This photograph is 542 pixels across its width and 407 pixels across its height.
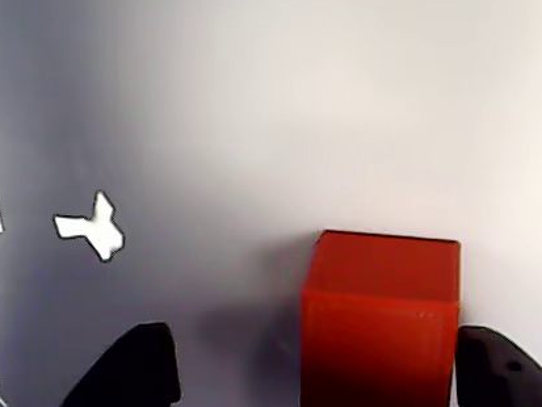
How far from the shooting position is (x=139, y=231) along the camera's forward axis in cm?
12.5

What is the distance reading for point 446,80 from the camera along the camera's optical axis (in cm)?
10.3

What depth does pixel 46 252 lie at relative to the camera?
131 millimetres

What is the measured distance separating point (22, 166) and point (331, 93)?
59 mm

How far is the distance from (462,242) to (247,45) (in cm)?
4.6

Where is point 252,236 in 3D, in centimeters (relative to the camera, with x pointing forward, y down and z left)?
(12.0, 0.6, 0.3)

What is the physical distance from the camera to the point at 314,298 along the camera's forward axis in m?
0.097

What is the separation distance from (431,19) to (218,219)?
0.156ft

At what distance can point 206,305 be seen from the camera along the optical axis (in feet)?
0.415

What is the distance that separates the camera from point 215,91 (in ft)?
0.369

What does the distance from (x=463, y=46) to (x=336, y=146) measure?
0.082 feet

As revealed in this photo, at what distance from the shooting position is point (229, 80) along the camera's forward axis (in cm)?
11.2

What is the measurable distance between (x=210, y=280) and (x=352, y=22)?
50mm

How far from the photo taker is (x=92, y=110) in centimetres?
11.9

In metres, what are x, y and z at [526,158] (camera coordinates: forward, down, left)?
(0.104, -0.007, -0.039)

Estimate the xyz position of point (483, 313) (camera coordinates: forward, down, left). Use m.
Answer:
(0.114, 0.018, -0.035)

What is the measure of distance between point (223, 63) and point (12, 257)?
0.196ft

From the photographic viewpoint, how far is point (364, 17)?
0.339 feet
